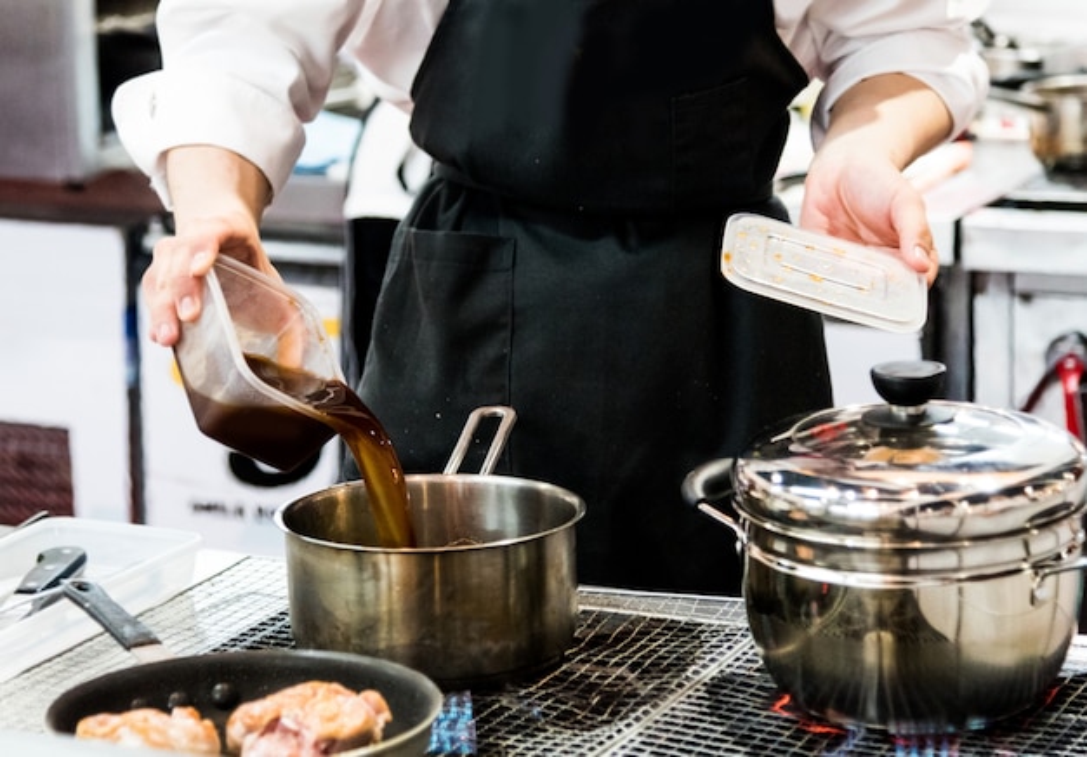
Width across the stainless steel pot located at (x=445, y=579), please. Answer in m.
It's about 0.19 m across.
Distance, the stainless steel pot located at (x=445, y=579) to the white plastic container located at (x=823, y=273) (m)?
Around 0.37 m, point to point.
